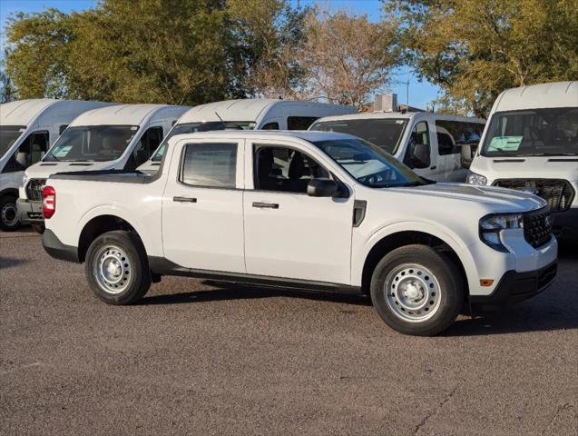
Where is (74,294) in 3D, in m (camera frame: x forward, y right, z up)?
(8.41, -2.33, -0.83)

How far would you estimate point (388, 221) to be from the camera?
6504 millimetres

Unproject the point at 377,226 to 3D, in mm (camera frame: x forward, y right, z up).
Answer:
(6543, 752, -73)

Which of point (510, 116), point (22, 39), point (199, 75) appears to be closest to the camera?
point (510, 116)

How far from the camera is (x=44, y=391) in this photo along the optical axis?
5215mm

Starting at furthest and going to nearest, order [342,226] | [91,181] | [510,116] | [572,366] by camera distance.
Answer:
[510,116] > [91,181] > [342,226] > [572,366]

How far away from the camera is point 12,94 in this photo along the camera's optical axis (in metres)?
44.9

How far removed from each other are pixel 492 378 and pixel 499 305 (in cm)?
118

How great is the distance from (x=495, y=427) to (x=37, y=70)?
3763 centimetres

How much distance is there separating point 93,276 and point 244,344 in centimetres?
232

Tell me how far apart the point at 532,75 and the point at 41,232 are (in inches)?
701

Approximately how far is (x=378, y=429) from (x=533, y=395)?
3.93 feet

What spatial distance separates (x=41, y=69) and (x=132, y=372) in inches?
1402

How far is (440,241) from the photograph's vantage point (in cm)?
663

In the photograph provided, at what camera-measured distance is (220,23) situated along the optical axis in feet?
106

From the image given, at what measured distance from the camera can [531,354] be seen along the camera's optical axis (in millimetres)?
5934

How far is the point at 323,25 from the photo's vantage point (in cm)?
3381

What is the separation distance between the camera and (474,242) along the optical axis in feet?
20.5

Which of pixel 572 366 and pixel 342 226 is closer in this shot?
pixel 572 366

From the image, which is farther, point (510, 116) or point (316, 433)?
point (510, 116)

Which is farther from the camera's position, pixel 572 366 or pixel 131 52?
pixel 131 52

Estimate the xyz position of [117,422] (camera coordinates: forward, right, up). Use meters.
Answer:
(4.62, -1.03, -1.22)

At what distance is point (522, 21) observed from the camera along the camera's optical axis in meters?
24.2
